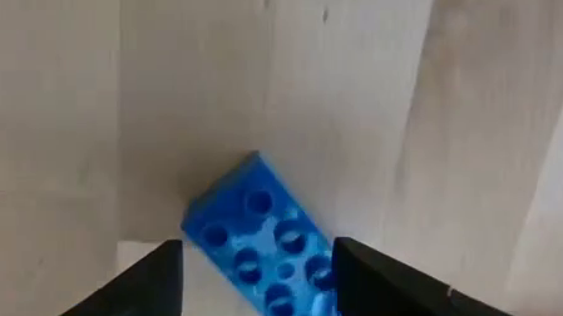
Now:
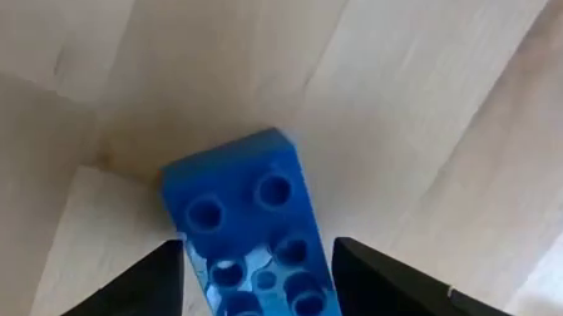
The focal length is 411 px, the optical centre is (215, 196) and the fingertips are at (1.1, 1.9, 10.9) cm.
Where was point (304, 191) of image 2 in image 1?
[285, 195]
